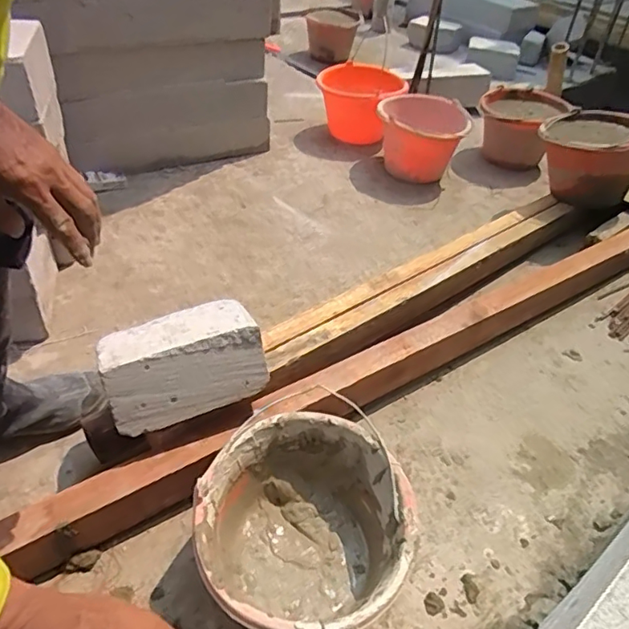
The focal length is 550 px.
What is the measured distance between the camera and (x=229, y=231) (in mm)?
1273

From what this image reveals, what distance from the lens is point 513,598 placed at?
693 millimetres

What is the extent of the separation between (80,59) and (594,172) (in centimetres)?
117.2

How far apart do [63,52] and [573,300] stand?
3.917 feet

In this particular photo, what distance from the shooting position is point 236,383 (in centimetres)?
71.4

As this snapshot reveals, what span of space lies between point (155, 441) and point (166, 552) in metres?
0.141

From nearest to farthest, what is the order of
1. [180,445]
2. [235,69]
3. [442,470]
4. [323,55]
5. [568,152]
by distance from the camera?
[180,445]
[442,470]
[568,152]
[235,69]
[323,55]

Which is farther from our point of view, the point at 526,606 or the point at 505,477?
the point at 505,477

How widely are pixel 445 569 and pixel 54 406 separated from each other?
588 millimetres

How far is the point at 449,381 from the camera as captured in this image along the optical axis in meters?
0.960

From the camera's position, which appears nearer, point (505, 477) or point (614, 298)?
point (505, 477)

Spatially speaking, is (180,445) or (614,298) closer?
(180,445)

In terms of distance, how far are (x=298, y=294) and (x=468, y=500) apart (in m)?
0.506

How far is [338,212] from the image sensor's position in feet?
4.562

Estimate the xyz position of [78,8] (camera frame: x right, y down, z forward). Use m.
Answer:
(-0.499, -0.647, 1.160)

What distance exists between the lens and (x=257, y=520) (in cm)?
70.3

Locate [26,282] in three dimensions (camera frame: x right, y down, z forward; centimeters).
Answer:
(-45.1, -5.0, 86.1)

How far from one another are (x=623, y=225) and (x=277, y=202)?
0.831 meters

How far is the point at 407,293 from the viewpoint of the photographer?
3.189ft

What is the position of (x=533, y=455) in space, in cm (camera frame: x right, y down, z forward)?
(34.5, 22.1, 86.3)

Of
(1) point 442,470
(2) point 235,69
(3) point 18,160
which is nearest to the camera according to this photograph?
(3) point 18,160

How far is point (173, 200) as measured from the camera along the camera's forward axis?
4.392 feet

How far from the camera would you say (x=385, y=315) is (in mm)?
956
